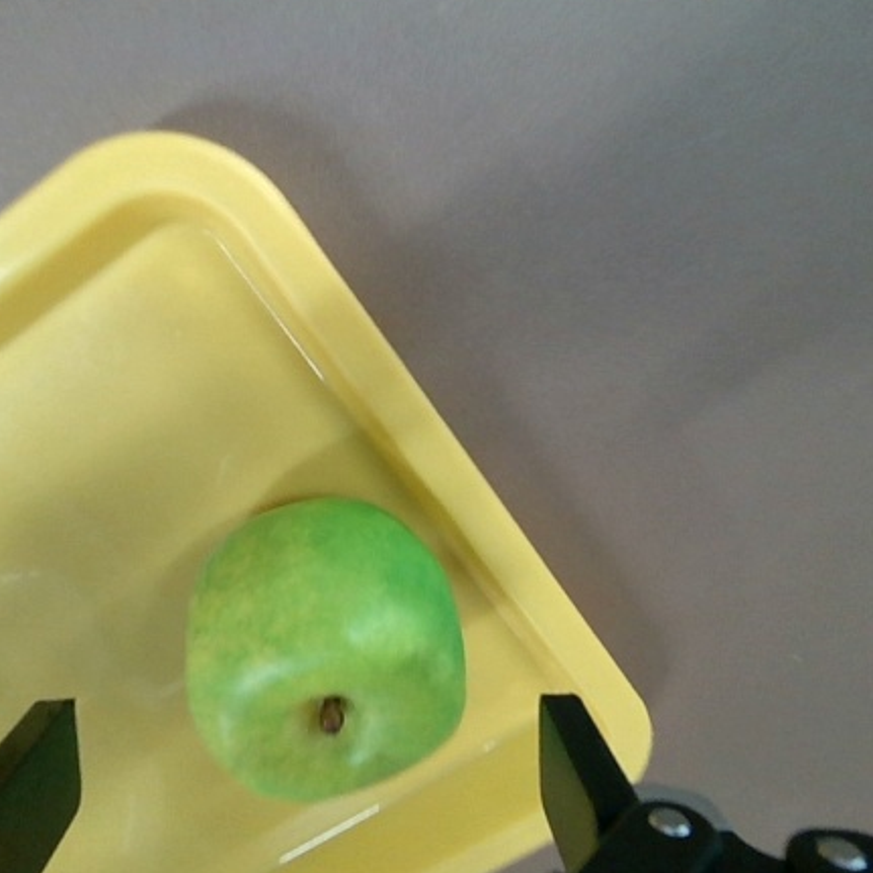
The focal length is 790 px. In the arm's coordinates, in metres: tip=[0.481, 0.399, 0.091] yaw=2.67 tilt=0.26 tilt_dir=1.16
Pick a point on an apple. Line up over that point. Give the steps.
Apple: at (327, 647)
Going straight down, the gripper lands at: (312, 630)
Offset right in the image: about 0.003 m
Offset up in the image: about -0.004 m
Image right, in the arm's axes = (cos(yaw), sin(yaw)) = (cos(2.67), sin(2.67)) = (-0.891, 0.454)
Image up, in the arm's axes = (-sin(yaw), cos(yaw)) = (-0.454, -0.891)
Move = offset right * image right + offset up * image up = 0.003 * (-0.891, 0.454) + (-0.004) * (-0.454, -0.891) = (-0.001, 0.005) m
Goal = tip + move = (0.481, 0.399) + (-0.001, 0.005) = (0.480, 0.404) m
Distance to move = sqrt((-0.001)^2 + 0.005^2) = 0.005 m
Already lined up (within 0.02 m)? 0.005 < 0.02, so yes
